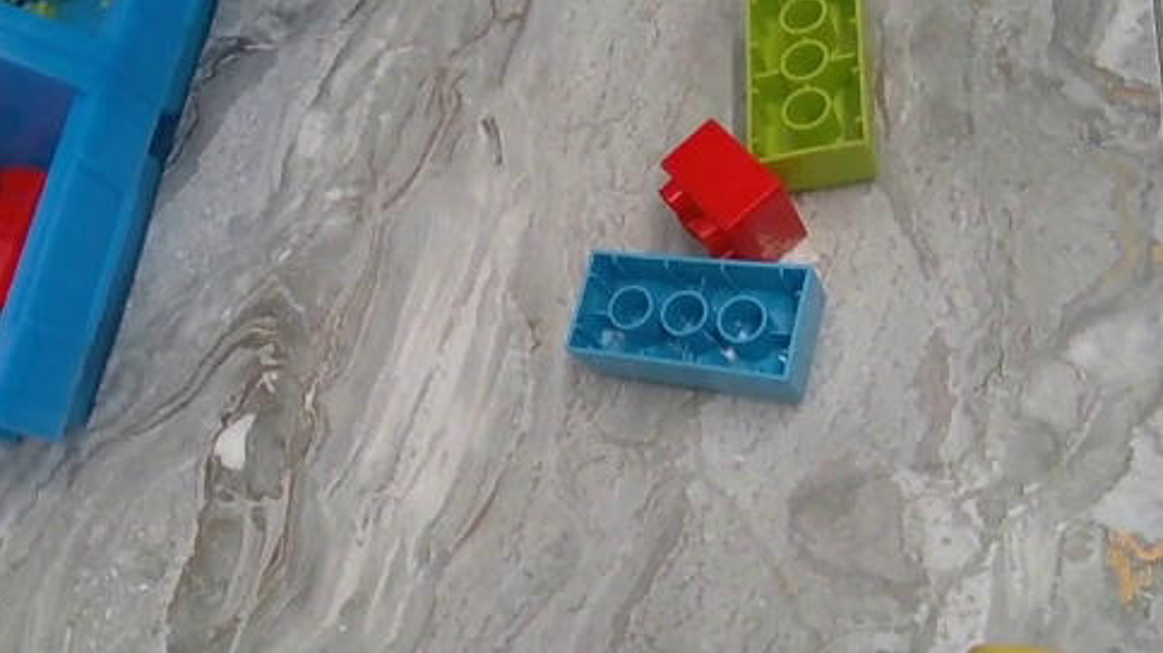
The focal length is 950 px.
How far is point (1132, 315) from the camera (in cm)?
22.1
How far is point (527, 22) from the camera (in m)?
0.354
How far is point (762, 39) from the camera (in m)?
0.279
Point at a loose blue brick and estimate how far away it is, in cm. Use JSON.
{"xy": [695, 322], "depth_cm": 26.5}
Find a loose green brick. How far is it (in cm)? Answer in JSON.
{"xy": [808, 70], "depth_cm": 27.2}
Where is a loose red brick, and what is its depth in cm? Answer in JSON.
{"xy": [731, 190], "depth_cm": 25.1}
